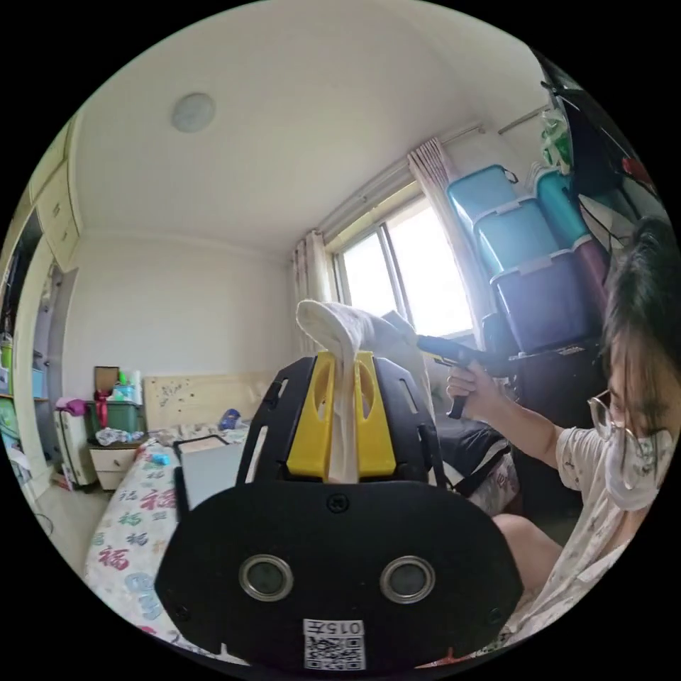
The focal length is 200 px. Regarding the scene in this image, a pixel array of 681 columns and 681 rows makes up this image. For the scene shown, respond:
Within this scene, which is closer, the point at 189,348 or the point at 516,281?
the point at 516,281

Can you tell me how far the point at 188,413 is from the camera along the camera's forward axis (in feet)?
6.387

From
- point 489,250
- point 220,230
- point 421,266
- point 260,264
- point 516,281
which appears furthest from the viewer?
point 260,264

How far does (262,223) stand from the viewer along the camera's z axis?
2.723 metres

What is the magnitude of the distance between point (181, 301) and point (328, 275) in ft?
7.327

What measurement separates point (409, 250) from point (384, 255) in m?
0.361

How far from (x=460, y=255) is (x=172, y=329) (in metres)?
3.415

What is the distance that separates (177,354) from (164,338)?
0.292 m

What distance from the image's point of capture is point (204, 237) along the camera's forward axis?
8.508 feet

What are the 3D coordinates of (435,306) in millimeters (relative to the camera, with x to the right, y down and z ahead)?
(987, -431, 1975)

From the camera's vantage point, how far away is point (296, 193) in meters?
2.324

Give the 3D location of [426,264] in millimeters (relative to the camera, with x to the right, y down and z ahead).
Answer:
(951, -938, 2034)

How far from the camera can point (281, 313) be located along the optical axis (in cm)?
339.3

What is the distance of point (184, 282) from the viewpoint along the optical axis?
2.310m

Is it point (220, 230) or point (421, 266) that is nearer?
point (421, 266)

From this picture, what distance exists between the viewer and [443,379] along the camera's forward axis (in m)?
1.623

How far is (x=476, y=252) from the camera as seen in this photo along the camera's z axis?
1.310 metres

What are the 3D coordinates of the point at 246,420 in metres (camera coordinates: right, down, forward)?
(-1.300, 0.986, 2.418)

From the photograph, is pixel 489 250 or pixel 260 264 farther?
pixel 260 264

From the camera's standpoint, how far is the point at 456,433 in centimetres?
67.9

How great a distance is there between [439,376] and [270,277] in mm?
3175

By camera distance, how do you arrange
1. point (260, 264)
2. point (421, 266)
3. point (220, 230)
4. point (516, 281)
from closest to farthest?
1. point (516, 281)
2. point (421, 266)
3. point (220, 230)
4. point (260, 264)

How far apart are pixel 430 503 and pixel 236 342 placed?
3.146 m
